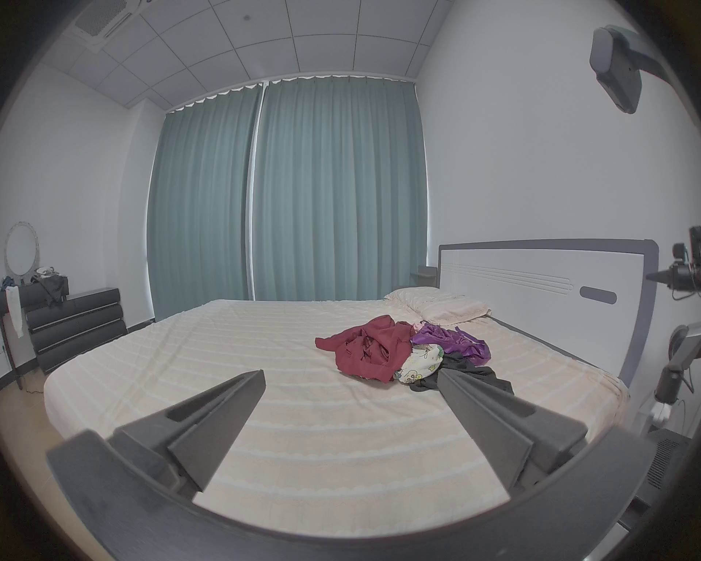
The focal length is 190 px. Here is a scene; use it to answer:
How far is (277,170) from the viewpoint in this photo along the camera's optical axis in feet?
5.460

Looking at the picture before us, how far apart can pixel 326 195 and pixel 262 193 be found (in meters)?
0.647

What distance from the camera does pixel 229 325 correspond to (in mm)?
932

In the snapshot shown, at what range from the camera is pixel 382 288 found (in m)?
1.905

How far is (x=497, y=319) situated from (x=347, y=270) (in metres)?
1.316

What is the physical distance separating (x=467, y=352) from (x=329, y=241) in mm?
1500

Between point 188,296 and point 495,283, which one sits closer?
point 495,283

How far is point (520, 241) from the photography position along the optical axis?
70.4 cm

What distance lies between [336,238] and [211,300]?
59.89 inches

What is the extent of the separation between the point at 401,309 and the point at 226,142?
8.008 feet

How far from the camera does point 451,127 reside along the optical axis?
116.0 centimetres

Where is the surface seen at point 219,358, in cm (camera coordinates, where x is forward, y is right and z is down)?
(59.7, -48.7, 29.6)

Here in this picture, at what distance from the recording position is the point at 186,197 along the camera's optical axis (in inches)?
63.91

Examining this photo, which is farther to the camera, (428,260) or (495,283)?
(428,260)

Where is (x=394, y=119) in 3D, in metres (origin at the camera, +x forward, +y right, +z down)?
(1.640, 0.491, -1.730)

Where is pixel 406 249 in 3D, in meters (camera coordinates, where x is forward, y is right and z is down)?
(1.879, 0.591, -0.311)

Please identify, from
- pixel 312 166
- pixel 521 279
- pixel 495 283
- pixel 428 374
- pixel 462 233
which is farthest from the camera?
pixel 312 166

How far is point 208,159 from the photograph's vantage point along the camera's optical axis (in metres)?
1.585

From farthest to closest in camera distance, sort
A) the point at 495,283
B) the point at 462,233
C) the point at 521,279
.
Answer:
the point at 462,233, the point at 495,283, the point at 521,279

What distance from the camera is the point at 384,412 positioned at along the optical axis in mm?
395

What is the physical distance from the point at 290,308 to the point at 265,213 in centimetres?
103.5

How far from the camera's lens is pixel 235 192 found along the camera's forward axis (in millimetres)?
1664

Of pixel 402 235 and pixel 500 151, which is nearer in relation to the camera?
pixel 500 151
